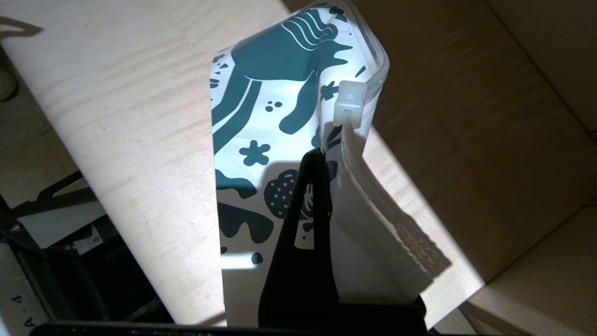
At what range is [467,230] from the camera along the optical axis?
0.755ft

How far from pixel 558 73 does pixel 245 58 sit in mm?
250

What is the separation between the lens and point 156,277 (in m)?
0.215

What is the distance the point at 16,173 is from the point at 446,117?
1.258 meters

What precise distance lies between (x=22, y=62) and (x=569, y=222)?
44.2 cm

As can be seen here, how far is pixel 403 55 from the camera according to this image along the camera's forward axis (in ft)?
0.807

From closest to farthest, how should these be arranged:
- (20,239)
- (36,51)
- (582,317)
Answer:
(582,317) < (36,51) < (20,239)

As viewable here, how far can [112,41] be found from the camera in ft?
0.763

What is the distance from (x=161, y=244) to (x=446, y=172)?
8.74 inches

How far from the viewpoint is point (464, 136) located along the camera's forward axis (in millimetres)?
240

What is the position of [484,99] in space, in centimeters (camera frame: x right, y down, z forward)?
(15.2, -5.6, 24.5)

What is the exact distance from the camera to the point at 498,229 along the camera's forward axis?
23.1cm

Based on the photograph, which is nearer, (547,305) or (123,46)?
(547,305)

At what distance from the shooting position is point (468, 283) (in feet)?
0.737

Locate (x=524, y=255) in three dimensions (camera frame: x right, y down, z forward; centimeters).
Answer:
(17.3, 6.8, 22.9)

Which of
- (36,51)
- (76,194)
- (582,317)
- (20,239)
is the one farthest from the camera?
(76,194)

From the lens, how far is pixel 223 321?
0.689 feet

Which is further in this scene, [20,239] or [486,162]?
[20,239]

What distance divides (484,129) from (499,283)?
0.119m

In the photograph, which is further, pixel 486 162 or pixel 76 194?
pixel 76 194

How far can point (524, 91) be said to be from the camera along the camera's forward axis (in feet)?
0.814

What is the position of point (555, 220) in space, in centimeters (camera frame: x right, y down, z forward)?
(20.1, 4.3, 23.5)

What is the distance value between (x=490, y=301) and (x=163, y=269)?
23.2 cm
